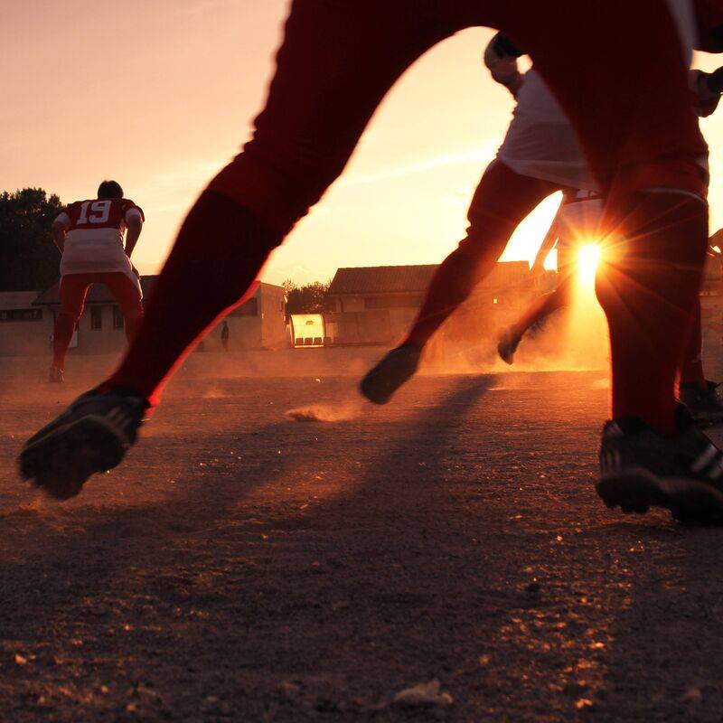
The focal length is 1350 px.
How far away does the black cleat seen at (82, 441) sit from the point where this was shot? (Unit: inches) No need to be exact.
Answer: 81 inches
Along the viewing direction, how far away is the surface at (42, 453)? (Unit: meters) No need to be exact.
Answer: 2.07 meters
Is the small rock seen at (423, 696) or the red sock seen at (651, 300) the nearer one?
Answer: the small rock
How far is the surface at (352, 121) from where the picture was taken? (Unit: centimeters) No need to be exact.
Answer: 220 centimeters
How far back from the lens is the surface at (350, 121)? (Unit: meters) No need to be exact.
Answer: 2.20 meters
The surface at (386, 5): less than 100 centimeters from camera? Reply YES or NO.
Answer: NO
